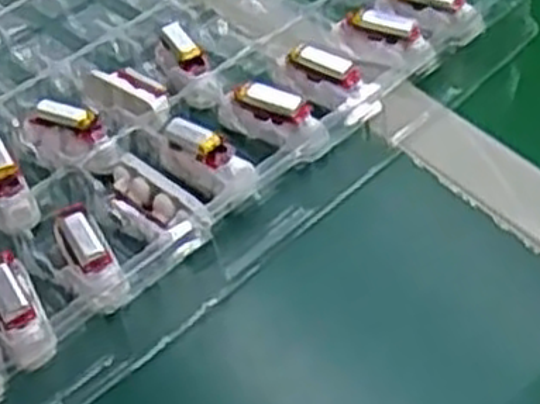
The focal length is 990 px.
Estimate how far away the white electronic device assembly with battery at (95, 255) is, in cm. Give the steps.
Opposite edges: (59, 212), (113, 312)
Actual size ~ 5.3 cm
Size in pixels = sqrt((113 - 59)**2 + (312 - 212)**2) = 114 px
Depth = focal length * actual size / size in pixels = 990 * 5.3 / 114 = 46.0 cm
